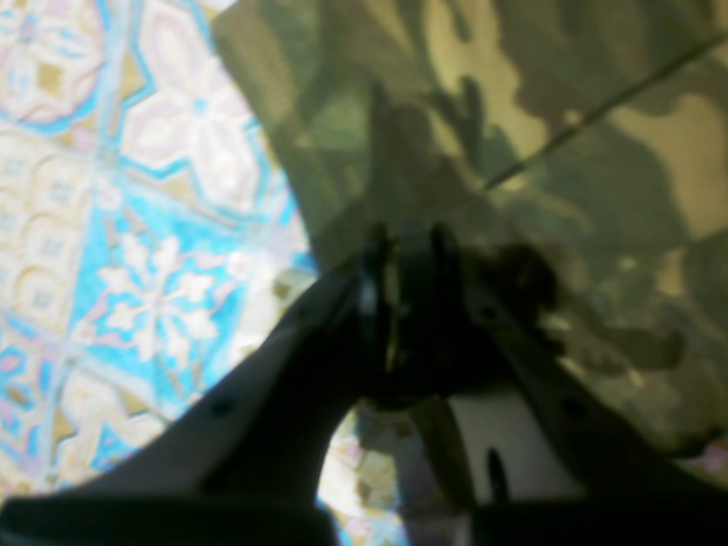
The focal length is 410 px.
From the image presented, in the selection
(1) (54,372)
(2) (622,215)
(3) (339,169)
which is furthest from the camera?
(1) (54,372)

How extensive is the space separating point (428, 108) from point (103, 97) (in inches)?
5.70

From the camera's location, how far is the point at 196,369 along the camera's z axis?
20.4 centimetres

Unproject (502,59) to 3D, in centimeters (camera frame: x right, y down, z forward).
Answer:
(4.8, -7.3, 13.7)

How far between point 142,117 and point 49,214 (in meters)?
0.073

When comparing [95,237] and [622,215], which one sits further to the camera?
[95,237]

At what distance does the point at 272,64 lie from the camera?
162 millimetres

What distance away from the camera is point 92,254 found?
8.33 inches

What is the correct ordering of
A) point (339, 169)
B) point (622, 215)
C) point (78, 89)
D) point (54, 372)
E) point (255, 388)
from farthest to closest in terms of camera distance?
point (54, 372) → point (78, 89) → point (339, 169) → point (622, 215) → point (255, 388)

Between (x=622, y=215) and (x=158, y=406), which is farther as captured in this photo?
(x=158, y=406)

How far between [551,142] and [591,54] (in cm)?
2.9

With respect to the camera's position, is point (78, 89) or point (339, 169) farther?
point (78, 89)

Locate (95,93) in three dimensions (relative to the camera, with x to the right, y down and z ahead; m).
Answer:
(-0.116, -0.079, 0.194)

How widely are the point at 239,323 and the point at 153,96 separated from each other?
10.3 cm

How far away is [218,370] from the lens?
200mm

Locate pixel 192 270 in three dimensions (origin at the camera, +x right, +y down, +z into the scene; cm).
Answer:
(-7.6, -0.1, 19.5)

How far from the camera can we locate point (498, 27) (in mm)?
135

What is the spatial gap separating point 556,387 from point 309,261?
0.409 feet

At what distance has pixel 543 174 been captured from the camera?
14.0 centimetres

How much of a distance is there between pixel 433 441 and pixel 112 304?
166 mm

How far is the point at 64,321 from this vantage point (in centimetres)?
22.5

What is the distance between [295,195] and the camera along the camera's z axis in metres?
0.172

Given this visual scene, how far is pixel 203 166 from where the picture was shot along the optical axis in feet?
0.605
